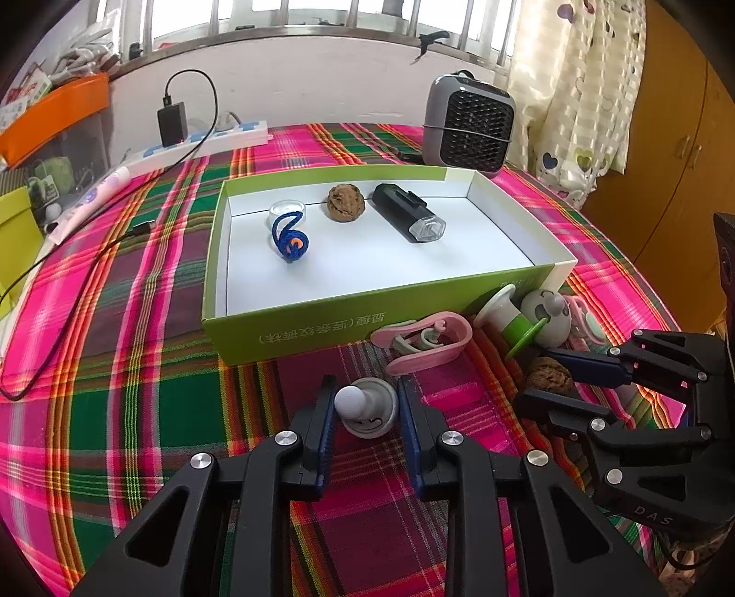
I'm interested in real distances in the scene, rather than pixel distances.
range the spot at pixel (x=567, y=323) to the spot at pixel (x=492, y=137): 24.8 cm
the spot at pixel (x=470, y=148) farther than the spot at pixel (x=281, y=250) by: 11.1 cm
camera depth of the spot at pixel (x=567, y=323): 15.4 cm
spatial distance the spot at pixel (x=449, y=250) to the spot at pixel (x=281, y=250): 12.2 cm
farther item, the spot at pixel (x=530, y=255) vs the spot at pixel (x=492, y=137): the spot at pixel (x=492, y=137)
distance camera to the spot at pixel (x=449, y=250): 20.6 cm
